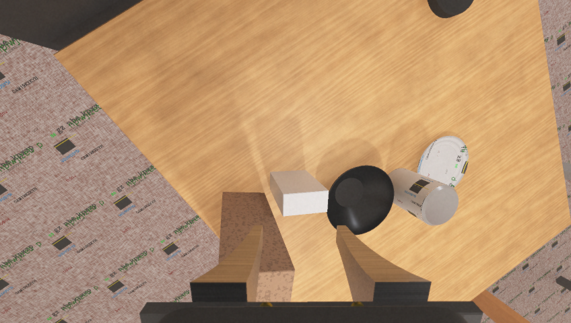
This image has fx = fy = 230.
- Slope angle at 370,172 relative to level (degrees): 49°
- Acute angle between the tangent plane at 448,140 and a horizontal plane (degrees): 19°
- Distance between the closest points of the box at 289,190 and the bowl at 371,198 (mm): 26 mm
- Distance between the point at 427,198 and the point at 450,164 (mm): 192 mm
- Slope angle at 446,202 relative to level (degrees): 0°
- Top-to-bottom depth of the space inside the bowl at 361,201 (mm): 43 mm
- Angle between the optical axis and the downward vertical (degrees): 20°
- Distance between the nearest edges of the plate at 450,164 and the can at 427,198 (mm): 6 mm
